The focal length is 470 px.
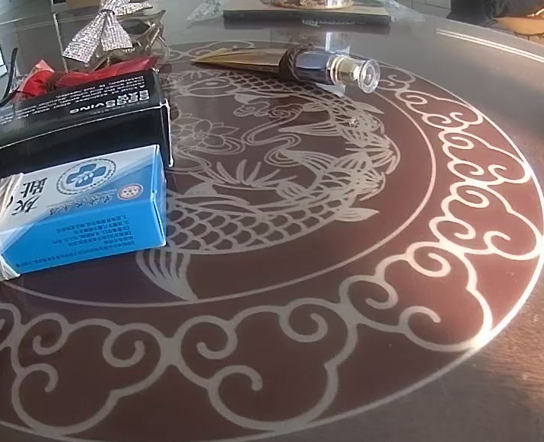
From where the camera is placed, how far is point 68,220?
0.15m

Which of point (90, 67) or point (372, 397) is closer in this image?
point (372, 397)

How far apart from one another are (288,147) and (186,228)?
0.240ft

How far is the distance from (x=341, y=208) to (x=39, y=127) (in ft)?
0.45

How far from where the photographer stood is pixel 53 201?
0.16 meters

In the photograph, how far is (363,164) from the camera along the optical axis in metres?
0.22

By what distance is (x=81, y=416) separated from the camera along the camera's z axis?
0.390 feet

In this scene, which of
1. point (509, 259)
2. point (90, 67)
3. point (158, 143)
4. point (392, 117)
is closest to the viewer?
point (509, 259)

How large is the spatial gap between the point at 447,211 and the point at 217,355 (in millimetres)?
115

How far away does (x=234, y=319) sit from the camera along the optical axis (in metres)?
0.15

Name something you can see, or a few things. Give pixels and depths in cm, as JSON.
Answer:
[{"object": "small vial", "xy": [329, 68], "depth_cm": 26.7}, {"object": "round table", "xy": [428, 433], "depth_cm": 11.3}]

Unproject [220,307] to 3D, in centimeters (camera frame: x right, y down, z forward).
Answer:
(-1.7, 2.8, 15.0)

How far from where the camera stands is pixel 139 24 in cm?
31.3

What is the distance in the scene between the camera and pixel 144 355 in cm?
13.6

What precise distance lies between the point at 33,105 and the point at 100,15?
0.12m

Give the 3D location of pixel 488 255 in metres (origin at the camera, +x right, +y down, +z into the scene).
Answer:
(0.084, 0.010, 0.169)

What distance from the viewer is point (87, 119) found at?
0.19 meters

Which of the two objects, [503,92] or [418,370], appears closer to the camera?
[418,370]
